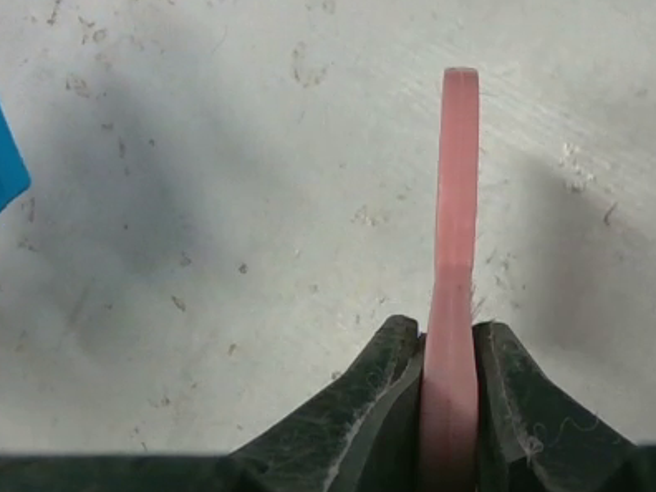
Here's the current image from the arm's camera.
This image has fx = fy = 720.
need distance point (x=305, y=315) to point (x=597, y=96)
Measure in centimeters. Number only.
18
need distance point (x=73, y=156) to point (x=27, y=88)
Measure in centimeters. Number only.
6
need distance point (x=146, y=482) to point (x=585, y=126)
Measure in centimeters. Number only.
32
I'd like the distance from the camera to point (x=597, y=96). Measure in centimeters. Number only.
32
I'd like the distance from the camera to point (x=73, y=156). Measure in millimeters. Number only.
456
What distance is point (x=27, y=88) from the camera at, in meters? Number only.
0.48
